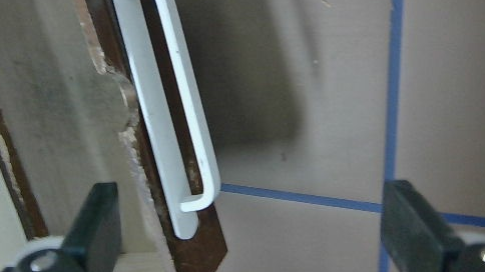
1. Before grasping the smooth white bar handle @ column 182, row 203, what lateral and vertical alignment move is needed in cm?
left by 4 centimeters, down by 8 centimeters
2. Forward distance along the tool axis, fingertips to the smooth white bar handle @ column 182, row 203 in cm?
15 centimeters
